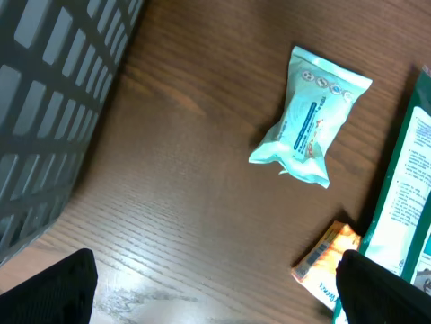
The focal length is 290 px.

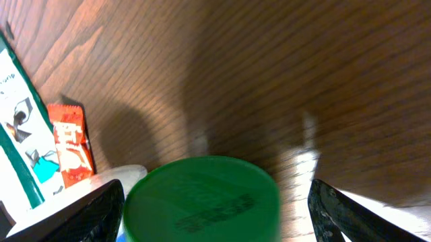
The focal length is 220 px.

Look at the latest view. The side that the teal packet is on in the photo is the left.
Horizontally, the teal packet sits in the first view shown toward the right.
